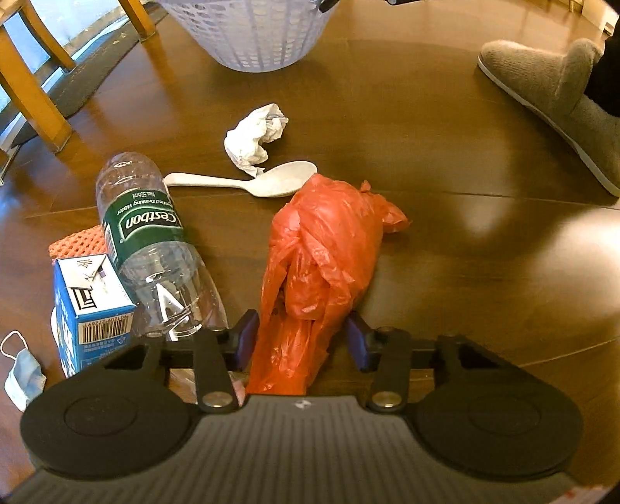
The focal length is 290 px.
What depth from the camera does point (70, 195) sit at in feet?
0.854

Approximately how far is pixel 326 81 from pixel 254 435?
302 mm

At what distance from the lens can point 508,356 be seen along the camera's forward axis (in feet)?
0.453

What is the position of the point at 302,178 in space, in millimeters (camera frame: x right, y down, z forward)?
(0, -47, 204)

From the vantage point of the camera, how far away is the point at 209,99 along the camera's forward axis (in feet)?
0.923

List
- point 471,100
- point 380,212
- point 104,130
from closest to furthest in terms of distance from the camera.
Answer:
1. point 380,212
2. point 471,100
3. point 104,130

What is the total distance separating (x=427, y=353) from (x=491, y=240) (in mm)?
135

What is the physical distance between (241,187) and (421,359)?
0.174 meters

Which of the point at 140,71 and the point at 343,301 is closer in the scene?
the point at 343,301

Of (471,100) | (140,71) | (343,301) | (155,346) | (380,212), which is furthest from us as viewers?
(140,71)

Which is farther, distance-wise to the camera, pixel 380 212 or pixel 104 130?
pixel 104 130

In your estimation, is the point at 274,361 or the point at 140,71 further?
the point at 140,71

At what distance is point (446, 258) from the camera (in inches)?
6.77

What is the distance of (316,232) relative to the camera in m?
0.130

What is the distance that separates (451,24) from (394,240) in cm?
42.5

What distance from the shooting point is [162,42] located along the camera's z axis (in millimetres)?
418

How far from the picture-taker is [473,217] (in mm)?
181

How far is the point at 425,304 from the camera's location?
162 mm

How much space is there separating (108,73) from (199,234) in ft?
1.675

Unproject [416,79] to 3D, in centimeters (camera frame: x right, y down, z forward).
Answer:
(12.0, -17.6, 25.4)

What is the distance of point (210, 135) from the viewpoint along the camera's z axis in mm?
251

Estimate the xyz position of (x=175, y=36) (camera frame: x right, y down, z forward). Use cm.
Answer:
(-25.3, -41.1, 42.0)

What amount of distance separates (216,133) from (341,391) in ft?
0.783
